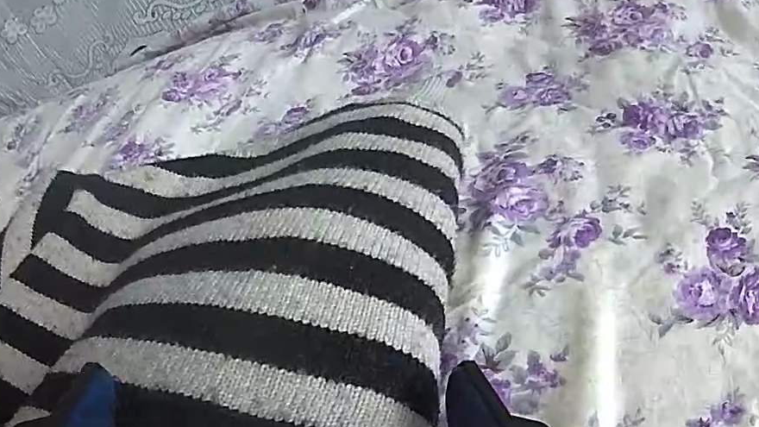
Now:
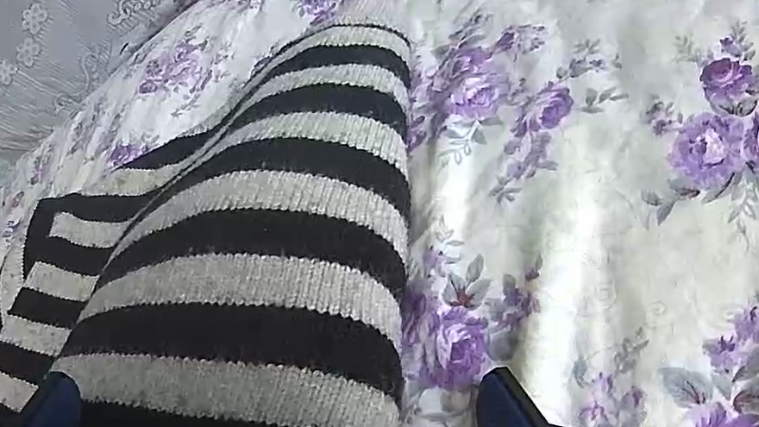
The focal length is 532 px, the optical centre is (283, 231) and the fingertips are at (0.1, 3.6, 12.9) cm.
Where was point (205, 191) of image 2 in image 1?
[287, 217]
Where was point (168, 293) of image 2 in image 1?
[247, 301]
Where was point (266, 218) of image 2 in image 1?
[351, 258]
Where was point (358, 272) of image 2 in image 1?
[423, 322]
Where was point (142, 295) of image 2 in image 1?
[214, 297]
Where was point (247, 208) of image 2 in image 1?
[333, 244]
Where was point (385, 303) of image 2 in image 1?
[437, 352]
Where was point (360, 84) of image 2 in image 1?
[430, 163]
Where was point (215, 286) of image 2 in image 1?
[300, 306]
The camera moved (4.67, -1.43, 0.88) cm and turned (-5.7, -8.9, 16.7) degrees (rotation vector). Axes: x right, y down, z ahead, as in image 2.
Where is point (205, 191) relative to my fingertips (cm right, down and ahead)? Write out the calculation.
Same point in image 1: (287, 217)
Lens distortion: small
With the camera's turn undone = (287, 217) rotated by (5.7, 8.9, -16.7) degrees = (358, 151)
Disparity in x = 358 - 205 = 153 px
Pixels from centre = 358 - 283 = 75 px
Depth = (focal length * move right - pixels from centre * move ahead) / disparity = (532 * 4.67 - 75 * 0.88) / 153 = (2484.44 - 66) / 153 = 2418.44 / 153 = 15.8 cm
Right of the camera = (x - centre x) * depth / focal length = (205 - 283) * 15.8 / 532 = -2.3 cm
Down from the camera = (y - centre y) * depth / focal length = (191 - 231) * 15.8 / 532 = -1.2 cm
From the fingertips = (right, down, depth) - fingertips = (-2.3, -1.2, 15.8) - (0.1, 3.6, 12.9) = (-2.4, -4.8, 2.9) cm
If I closed now, would that point be between the fingertips? no
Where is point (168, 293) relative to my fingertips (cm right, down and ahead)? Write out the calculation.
Same point in image 1: (247, 301)
Lens distortion: small
With the camera's turn undone = (247, 301) rotated by (5.7, 8.9, -16.7) degrees = (343, 244)
Disparity in x = 343 - 168 = 175 px
Pixels from centre = 343 - 283 = 60 px
Depth = (focal length * move right - pixels from centre * move ahead) / disparity = (532 * 4.67 - 60 * 0.88) / 175 = (2484.44 - 52.8) / 175 = 2431.64 / 175 = 13.9 cm
Right of the camera = (x - centre x) * depth / focal length = (168 - 283) * 13.9 / 532 = -3.0 cm
Down from the camera = (y - centre y) * depth / focal length = (293 - 231) * 13.9 / 532 = 1.6 cm
From the fingertips = (right, down, depth) - fingertips = (-3.0, 1.6, 13.9) - (0.1, 3.6, 12.9) = (-3.1, -2.0, 1.0) cm
If I closed now, would that point be between the fingertips? maybe
